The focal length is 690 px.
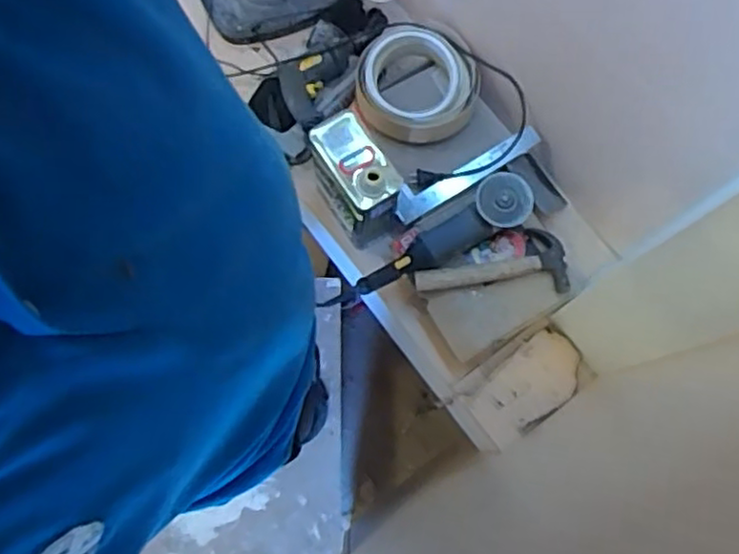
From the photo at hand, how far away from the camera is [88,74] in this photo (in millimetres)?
239

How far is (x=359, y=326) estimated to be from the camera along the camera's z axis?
6.741 feet

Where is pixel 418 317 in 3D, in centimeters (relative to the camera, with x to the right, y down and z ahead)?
(9.1, 7.5, 127.0)

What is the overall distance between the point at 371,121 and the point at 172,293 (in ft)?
3.379

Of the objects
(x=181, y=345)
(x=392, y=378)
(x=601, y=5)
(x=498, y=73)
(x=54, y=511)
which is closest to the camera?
(x=54, y=511)

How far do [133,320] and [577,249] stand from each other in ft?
3.810

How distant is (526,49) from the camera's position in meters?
1.164

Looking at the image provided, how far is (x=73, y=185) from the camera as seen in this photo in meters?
0.238

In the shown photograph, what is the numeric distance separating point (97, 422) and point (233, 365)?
0.373 feet

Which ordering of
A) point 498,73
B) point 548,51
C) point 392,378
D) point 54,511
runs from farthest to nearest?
point 392,378
point 498,73
point 548,51
point 54,511

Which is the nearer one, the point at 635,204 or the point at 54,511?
the point at 54,511

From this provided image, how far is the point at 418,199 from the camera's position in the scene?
1264 millimetres

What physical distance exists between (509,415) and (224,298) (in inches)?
38.50

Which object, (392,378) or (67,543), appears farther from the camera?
(392,378)

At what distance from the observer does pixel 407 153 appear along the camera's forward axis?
1279 mm

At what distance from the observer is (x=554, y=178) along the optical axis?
128.6 cm

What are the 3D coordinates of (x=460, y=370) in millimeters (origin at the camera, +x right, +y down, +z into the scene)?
(164, 168, 1239)

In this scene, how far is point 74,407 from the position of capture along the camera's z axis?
251mm

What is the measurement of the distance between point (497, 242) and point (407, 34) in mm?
424

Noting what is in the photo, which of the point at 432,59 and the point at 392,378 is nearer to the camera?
the point at 432,59

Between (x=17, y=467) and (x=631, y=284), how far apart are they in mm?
1120

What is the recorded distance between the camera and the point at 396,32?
128.7 cm

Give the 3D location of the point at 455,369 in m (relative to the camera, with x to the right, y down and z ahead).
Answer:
(0.156, 0.167, 1.242)
